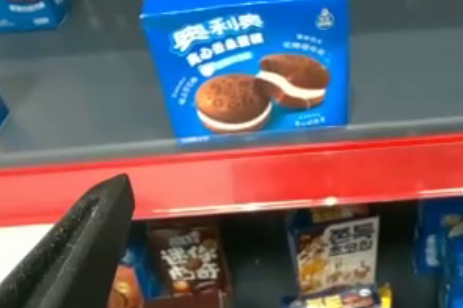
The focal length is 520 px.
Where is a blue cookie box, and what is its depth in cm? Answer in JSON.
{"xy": [240, 5], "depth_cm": 26.0}
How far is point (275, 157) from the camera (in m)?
0.315
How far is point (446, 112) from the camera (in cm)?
32.4
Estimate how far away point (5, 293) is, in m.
0.087
